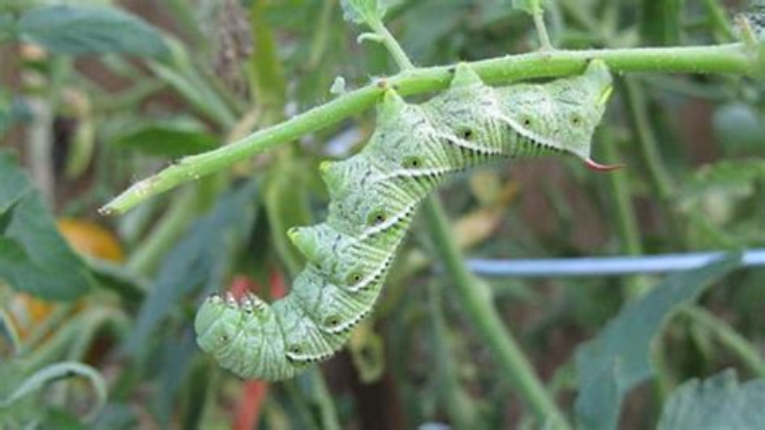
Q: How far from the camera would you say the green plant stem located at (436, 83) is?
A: 11.2 inches.
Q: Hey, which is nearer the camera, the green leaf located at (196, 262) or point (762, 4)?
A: Point (762, 4).
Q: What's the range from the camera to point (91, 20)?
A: 15.0 inches.
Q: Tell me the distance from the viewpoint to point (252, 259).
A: 16.2 inches.
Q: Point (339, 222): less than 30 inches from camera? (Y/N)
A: Y.
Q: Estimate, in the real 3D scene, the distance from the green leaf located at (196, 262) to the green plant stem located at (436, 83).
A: 5.1 inches.
